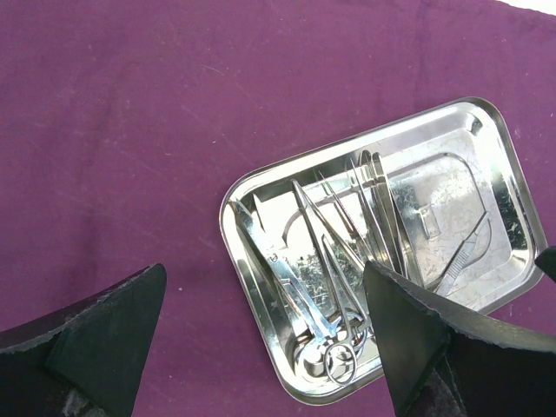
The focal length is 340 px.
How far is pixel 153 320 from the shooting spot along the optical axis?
132mm

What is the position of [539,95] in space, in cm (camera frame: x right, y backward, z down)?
(22.9, -30.0, -10.4)

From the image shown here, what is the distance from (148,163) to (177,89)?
0.175 ft

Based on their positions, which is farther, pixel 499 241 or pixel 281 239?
pixel 499 241

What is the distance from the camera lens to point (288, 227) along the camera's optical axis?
236 millimetres

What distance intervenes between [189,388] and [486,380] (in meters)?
0.197

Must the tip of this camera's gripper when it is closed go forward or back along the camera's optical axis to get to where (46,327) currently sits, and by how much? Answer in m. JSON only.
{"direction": "back", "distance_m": 0.067}

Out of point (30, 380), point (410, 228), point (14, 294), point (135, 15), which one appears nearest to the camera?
point (30, 380)

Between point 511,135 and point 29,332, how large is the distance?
13.61 inches

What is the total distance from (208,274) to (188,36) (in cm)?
16.1

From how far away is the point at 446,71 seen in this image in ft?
0.912

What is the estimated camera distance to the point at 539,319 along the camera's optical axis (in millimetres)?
283

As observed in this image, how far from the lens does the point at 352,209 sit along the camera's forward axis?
0.814 feet

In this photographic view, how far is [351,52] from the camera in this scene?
258mm

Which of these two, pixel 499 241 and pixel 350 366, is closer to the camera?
pixel 350 366

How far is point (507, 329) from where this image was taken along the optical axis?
2.99 inches

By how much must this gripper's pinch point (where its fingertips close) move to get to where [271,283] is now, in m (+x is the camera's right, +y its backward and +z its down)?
(0.000, -0.081, 0.025)

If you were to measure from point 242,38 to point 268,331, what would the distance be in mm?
203

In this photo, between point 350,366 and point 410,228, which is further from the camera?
point 410,228

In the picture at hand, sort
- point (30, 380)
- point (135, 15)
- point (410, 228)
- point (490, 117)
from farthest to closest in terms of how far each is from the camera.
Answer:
point (490, 117) → point (410, 228) → point (135, 15) → point (30, 380)

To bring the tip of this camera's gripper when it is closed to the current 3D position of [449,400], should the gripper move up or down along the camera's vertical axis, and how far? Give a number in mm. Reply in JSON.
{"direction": "down", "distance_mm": 19}

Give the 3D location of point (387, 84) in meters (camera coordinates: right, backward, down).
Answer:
(0.082, -0.263, -0.099)

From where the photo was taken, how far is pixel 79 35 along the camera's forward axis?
0.695ft

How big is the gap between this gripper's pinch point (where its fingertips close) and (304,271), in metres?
0.092

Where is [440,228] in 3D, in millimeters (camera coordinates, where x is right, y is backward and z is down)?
(124, -266, 14)

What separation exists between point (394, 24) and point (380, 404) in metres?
0.291

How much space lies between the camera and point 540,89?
301 millimetres
